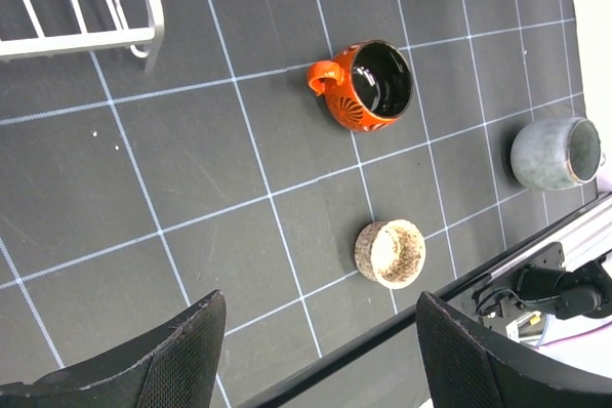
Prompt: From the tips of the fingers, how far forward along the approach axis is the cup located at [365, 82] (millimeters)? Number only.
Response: 303

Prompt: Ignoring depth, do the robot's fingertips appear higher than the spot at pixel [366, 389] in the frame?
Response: yes

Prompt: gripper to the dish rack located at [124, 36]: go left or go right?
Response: left

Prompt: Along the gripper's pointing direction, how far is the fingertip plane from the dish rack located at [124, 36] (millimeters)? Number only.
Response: 184

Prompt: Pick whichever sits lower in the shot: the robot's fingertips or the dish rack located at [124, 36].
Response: the robot's fingertips

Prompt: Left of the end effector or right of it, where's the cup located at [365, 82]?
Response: right

